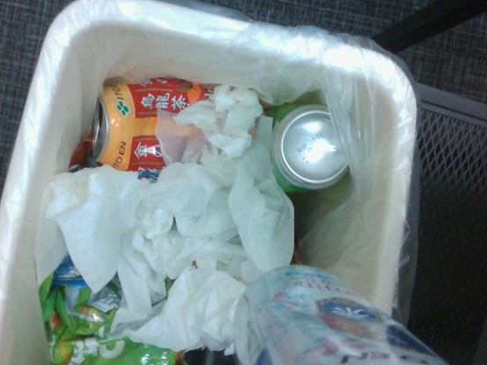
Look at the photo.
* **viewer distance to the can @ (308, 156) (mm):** 345
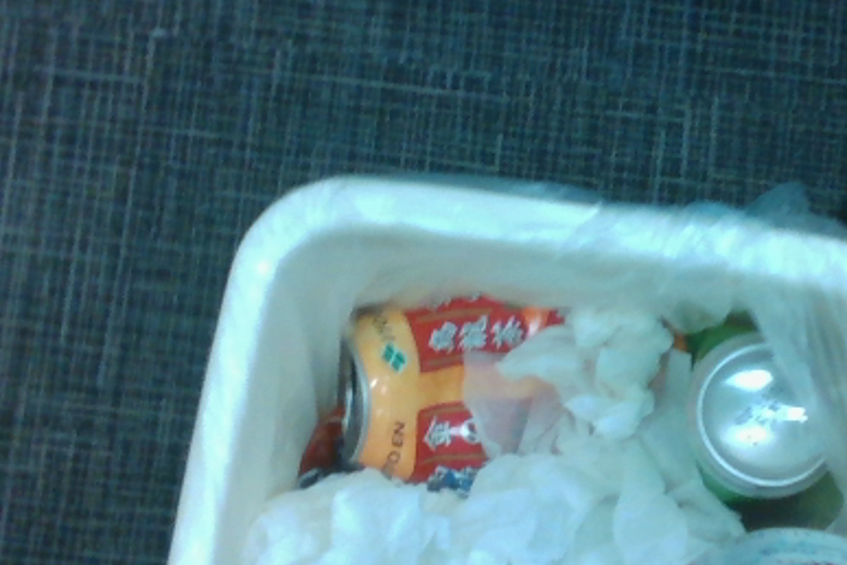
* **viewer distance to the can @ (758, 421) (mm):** 433
